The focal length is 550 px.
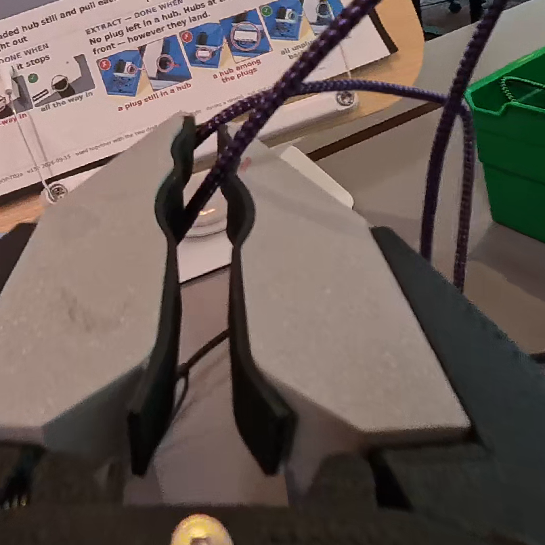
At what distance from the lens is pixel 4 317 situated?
7.6cm

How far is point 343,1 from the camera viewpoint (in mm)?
352

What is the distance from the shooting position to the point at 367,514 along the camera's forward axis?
59mm

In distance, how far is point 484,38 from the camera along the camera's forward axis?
13.8cm

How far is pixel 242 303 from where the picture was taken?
0.082 metres

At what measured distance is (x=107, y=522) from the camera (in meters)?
0.056

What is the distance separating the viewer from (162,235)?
90mm

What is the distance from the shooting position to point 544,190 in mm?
349

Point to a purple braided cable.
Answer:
(475,42)
